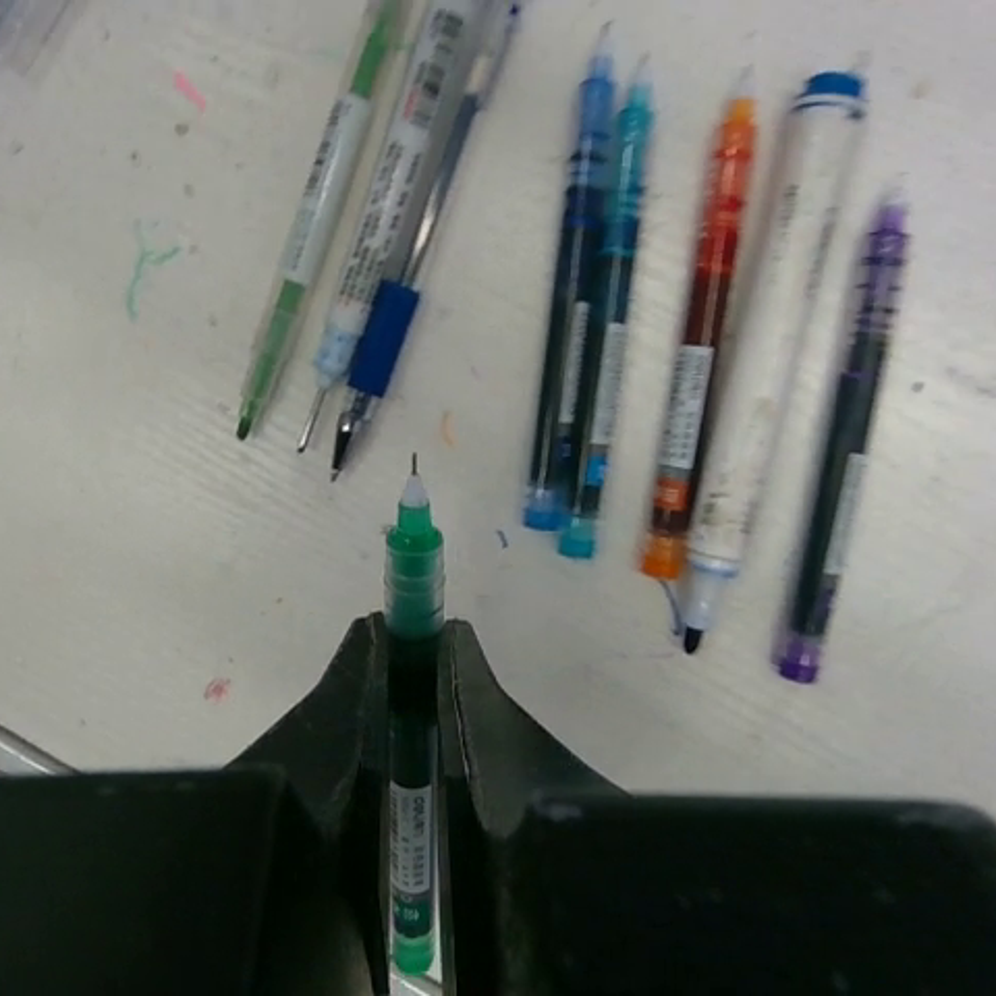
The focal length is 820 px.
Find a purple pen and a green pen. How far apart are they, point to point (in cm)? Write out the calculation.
Purple pen: at (887, 243), depth ≈ 18.6 cm
Green pen: at (328, 185), depth ≈ 20.6 cm
Gap in the image plane ≈ 13.2 cm
Depth gap = 20.6 - 18.6 = 2.0 cm
Straight-line distance = √(gap in the image plane² + depth gap²) = √(13.2² + 2.0²) = 13.4 cm
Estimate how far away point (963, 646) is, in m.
0.200
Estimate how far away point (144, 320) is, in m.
0.228
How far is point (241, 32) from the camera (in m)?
0.213
